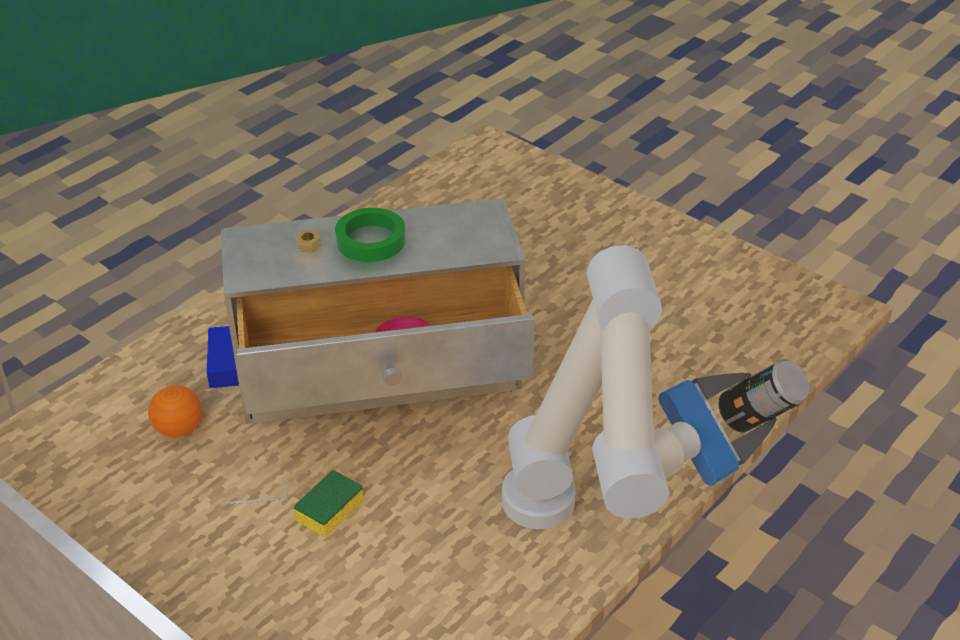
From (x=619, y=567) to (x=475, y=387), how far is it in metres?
0.40

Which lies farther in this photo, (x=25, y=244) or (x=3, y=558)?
(x=25, y=244)

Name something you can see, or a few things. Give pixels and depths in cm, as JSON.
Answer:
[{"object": "can", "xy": [764, 396], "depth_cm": 175.5}, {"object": "nut", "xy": [308, 241], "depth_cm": 191.9}]

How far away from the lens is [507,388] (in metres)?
2.06

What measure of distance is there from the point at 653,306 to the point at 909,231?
7.574 feet

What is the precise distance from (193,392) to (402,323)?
0.34m

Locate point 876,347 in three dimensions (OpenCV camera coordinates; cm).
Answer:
(101.3, 7.0, 329.4)

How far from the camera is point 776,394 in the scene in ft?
5.71

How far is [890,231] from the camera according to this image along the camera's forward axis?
3.67m

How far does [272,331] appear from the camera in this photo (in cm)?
196.2

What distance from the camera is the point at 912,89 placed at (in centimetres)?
428.3

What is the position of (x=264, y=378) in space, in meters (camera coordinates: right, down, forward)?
(-0.302, 0.082, 1.804)

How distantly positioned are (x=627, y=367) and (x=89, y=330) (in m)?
2.12

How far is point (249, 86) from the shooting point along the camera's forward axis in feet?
14.14

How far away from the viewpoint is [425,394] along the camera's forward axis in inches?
80.07

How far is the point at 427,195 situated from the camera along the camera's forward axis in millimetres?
2499

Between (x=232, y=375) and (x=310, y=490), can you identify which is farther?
(x=232, y=375)

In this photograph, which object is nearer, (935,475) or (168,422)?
(168,422)
